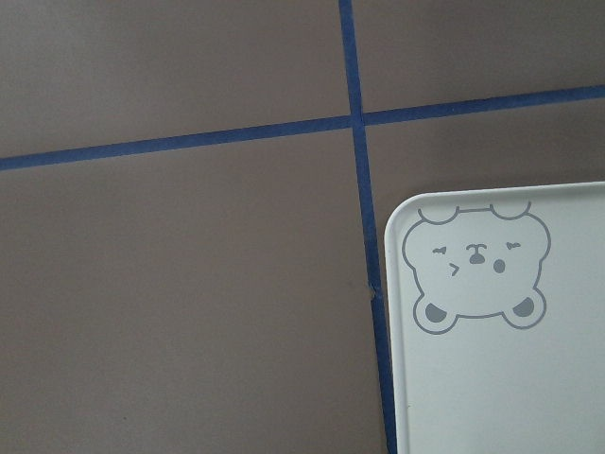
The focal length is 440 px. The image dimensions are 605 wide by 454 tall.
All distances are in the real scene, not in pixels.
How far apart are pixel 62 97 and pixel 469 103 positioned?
0.321 m

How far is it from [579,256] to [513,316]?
0.221ft

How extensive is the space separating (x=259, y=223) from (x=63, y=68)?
0.658 feet

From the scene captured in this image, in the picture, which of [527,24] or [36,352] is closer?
[527,24]

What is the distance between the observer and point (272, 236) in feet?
1.146

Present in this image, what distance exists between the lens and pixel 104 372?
360mm

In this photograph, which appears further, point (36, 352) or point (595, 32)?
point (36, 352)

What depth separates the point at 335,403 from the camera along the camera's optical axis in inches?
13.85

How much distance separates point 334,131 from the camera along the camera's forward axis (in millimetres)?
344

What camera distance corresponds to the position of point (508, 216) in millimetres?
339

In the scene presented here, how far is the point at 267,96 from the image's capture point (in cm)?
34.5

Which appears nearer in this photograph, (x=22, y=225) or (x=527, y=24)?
(x=527, y=24)

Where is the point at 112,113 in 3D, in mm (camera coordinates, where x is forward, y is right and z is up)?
(351, -152, 93)

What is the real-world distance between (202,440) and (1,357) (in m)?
0.181

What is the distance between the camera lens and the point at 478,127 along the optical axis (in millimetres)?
339

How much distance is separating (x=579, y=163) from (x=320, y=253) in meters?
0.211

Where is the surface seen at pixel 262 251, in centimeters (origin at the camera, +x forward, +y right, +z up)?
(35.0, -3.2, -1.7)

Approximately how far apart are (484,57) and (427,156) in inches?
3.41

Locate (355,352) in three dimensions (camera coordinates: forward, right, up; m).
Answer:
(0.350, 0.042, -0.098)

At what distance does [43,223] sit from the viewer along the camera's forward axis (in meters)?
0.357

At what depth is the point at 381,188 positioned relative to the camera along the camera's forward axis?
1.129 feet
